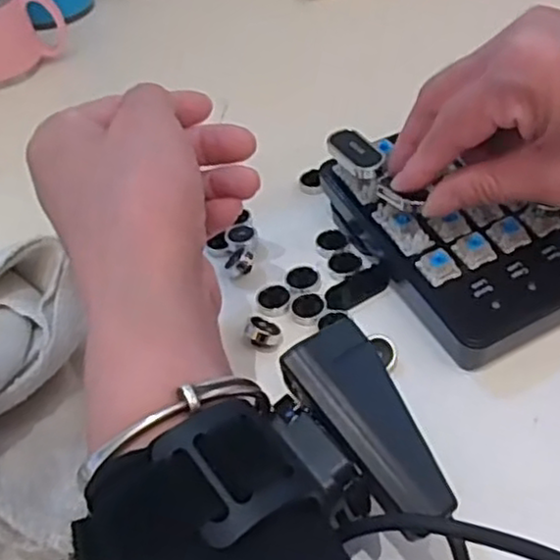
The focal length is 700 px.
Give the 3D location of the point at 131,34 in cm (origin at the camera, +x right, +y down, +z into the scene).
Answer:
(-12.3, -20.5, 59.6)

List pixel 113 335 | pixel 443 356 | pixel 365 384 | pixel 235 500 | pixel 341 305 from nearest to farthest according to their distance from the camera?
1. pixel 235 500
2. pixel 113 335
3. pixel 365 384
4. pixel 443 356
5. pixel 341 305

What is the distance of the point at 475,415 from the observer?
27.2cm

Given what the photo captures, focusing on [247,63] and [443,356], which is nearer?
[443,356]

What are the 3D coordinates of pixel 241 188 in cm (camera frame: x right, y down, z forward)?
(-1.5, -3.8, 29.1)

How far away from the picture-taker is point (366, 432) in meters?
0.210

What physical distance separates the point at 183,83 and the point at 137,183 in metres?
0.394

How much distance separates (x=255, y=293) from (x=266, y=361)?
40 mm

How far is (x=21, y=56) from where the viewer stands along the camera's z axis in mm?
524

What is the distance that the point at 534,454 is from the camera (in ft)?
0.842

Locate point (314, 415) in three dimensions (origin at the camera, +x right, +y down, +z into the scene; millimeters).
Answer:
(11, 41, 213)

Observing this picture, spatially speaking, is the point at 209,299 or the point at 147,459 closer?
the point at 147,459

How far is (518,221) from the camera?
30.7 cm

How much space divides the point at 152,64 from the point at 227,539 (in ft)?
1.627

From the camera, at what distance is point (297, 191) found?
1.284 ft

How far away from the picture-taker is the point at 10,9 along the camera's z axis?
50.7 cm

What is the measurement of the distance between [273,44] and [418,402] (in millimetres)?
391

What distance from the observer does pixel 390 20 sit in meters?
0.574

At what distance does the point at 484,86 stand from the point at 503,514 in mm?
153

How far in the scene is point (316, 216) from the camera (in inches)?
14.70

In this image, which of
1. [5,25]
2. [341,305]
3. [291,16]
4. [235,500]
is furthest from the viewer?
[291,16]

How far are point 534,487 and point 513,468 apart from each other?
0.034ft

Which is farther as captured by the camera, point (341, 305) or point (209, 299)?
point (341, 305)
